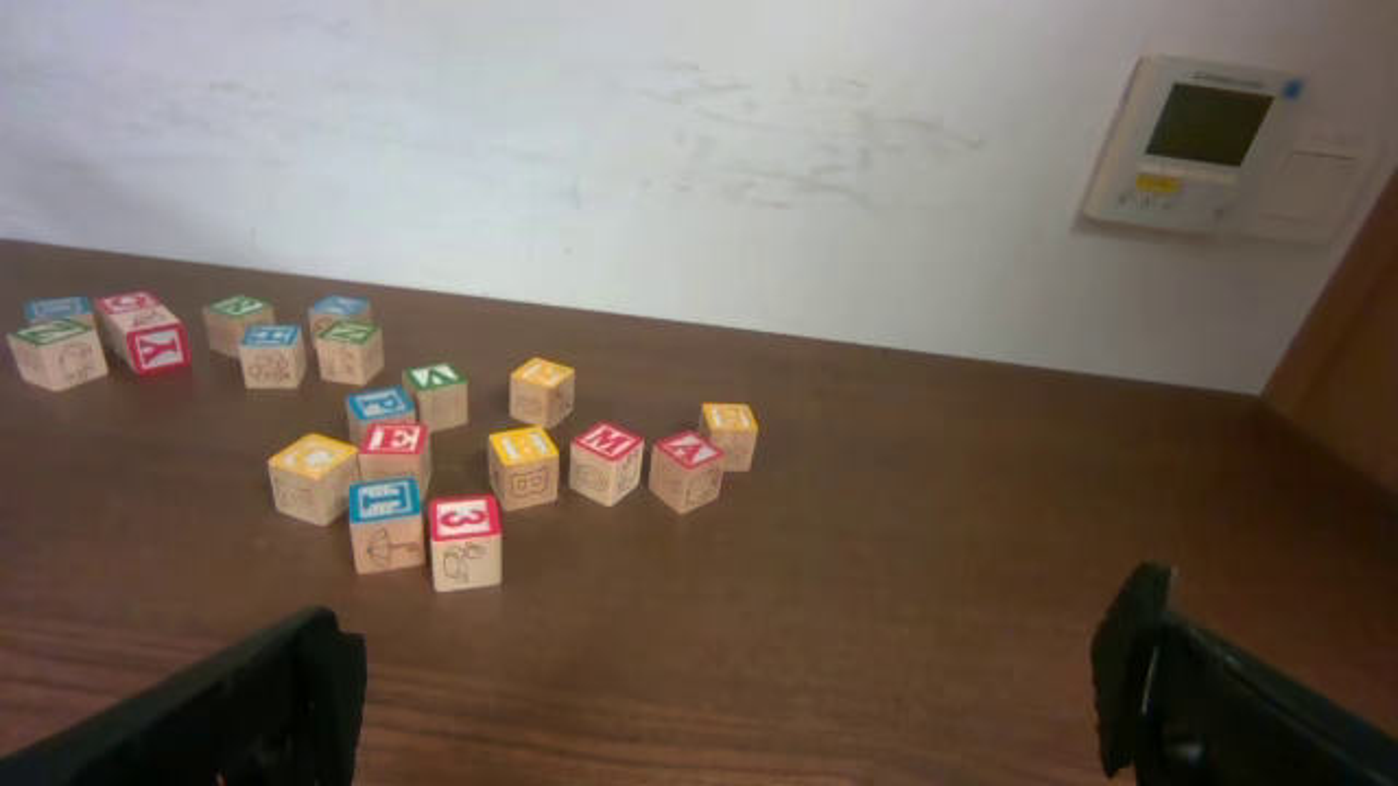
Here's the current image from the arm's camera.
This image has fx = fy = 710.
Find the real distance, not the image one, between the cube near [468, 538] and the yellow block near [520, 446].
around 0.076 metres
